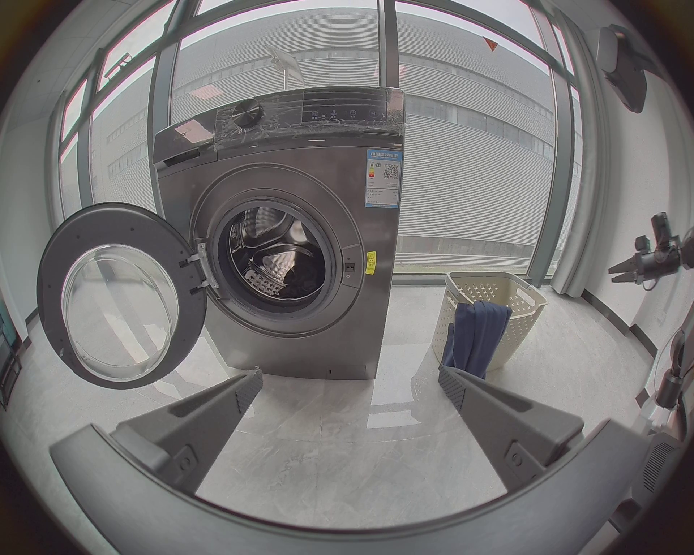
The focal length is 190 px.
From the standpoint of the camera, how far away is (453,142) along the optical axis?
915 mm

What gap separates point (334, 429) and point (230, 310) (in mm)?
484

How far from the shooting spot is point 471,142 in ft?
2.956

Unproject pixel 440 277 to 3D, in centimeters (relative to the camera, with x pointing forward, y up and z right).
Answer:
(129.5, -1.0, 68.3)

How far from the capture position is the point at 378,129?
276 mm

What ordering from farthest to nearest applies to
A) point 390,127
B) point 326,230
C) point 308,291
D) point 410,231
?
point 410,231, point 308,291, point 326,230, point 390,127

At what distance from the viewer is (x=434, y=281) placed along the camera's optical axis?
1.279m

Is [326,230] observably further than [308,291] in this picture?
No

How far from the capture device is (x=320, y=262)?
0.603m

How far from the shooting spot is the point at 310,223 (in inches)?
14.67

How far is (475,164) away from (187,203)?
1.477 metres

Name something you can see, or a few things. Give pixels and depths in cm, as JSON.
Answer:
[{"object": "garment", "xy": [478, 336], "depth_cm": 44.8}]

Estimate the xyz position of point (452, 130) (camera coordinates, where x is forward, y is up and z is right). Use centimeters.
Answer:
(88.2, 89.6, 64.7)

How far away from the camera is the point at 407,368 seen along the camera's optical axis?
688 mm

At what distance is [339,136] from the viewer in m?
0.288

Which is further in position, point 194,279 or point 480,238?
point 480,238

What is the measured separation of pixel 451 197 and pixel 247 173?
3.932ft

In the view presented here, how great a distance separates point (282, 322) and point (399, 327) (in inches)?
23.85
